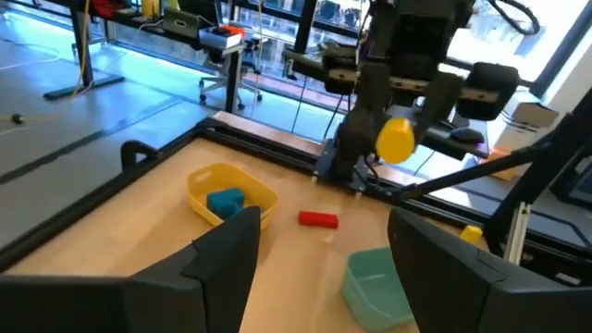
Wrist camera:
After applying np.flipud to the image, which would appear lower, the red block seen at (309, 217) or the yellow block seen at (395, 142)? The yellow block.
If this image were a map with north pointing down, which of the yellow block seen at (395, 142) or the red block seen at (309, 217) would lie further north? The red block.
